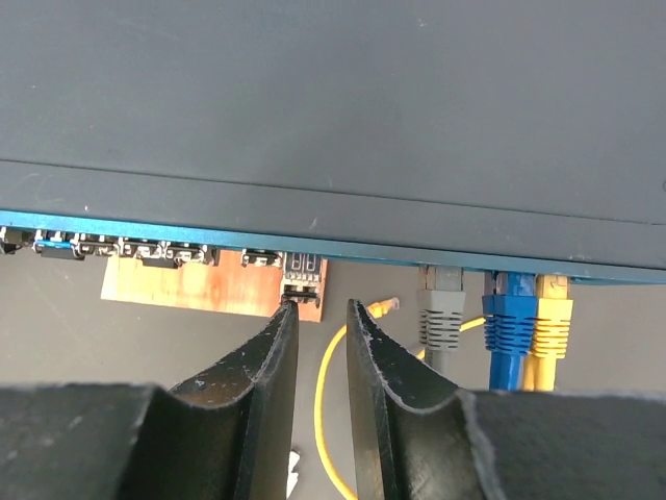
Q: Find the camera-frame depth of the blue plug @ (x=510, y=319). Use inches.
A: 5.9 inches
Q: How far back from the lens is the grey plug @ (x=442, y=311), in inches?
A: 5.8 inches
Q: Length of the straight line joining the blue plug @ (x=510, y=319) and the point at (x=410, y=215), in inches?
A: 2.2 inches
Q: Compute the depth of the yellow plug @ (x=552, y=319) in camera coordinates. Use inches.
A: 5.9 inches
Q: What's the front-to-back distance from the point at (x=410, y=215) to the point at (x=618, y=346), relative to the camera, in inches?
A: 11.6 inches
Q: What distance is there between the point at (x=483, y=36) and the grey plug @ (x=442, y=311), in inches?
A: 3.9 inches
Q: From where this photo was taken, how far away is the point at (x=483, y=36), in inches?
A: 5.7 inches
